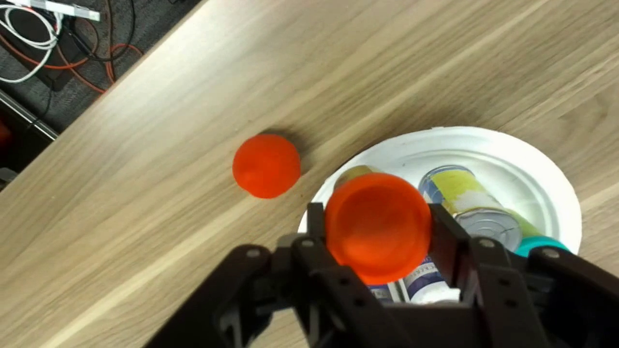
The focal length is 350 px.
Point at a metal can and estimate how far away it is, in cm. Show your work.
Pixel: (450, 186)
Endpoints: (430, 171), (520, 242)
Size in the image = √((520 - 430)² + (242 - 171)²) = 115 px
Real size ≈ 7.4 cm
Depth = focal length × real size / size in the image = 350 × 7.4 / 115 = 22.5 cm
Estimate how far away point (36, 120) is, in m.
1.281
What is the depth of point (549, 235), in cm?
27.5
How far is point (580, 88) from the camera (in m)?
0.241
